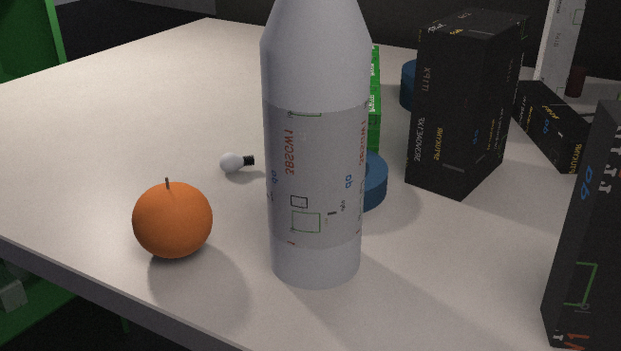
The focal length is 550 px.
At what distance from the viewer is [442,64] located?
496 mm

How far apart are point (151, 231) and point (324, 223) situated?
5.48 inches

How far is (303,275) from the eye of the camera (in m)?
0.423

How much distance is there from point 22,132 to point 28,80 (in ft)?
0.675

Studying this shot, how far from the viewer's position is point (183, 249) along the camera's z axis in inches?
17.39

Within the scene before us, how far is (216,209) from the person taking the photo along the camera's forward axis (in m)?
0.532

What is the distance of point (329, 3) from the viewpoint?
336mm

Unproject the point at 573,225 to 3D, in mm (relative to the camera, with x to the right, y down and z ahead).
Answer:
(170, 32, 352)

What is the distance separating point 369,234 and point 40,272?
0.963ft

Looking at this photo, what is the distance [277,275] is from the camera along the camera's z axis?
441 millimetres

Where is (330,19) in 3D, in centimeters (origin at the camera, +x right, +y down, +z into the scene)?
(1.3, -9.5, 33.7)

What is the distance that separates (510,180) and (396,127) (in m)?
0.171

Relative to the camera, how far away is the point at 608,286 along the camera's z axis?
344 millimetres

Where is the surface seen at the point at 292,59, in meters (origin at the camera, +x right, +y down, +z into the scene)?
(-0.011, -0.072, 0.341)

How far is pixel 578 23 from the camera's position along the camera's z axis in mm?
717

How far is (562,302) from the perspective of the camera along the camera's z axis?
1.176 feet
